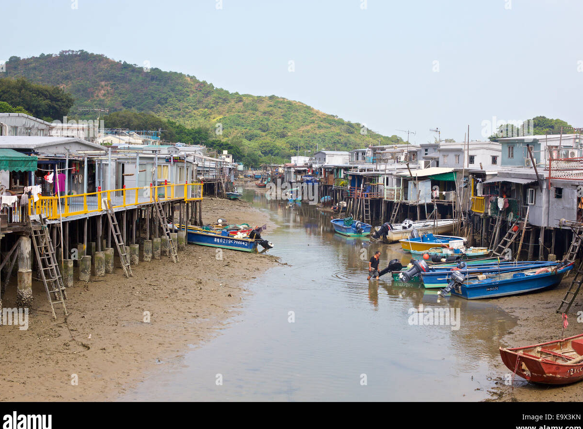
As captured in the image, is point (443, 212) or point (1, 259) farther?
point (443, 212)

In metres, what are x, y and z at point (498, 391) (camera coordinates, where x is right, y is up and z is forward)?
(4.89, -4.16, 13.19)

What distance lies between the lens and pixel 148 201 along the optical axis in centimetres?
2601

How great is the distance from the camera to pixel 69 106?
73.2 m

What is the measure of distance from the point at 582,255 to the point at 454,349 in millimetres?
10142

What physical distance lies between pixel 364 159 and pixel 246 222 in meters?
28.8

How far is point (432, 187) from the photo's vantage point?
147 feet

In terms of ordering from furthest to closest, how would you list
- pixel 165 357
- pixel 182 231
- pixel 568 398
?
1. pixel 182 231
2. pixel 165 357
3. pixel 568 398

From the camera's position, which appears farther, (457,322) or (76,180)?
(76,180)

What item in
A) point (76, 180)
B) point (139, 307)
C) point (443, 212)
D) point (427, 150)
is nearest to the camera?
point (139, 307)

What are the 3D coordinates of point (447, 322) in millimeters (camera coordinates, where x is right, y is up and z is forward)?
(5382, -3706, 19276)

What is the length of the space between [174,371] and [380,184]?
37.5 metres

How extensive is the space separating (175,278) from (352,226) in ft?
67.6

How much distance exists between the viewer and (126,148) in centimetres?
2835

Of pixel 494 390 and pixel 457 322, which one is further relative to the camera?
pixel 457 322

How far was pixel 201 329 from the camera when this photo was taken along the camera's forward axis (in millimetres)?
16893

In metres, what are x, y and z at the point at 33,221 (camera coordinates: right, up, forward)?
(-7.23, -0.18, 15.70)

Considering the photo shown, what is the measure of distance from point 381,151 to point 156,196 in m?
43.7

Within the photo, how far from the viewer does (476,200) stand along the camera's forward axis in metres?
34.5

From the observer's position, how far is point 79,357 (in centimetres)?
1347

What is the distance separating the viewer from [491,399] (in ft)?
41.6

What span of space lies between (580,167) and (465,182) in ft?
53.9

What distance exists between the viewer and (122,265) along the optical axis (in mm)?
22084
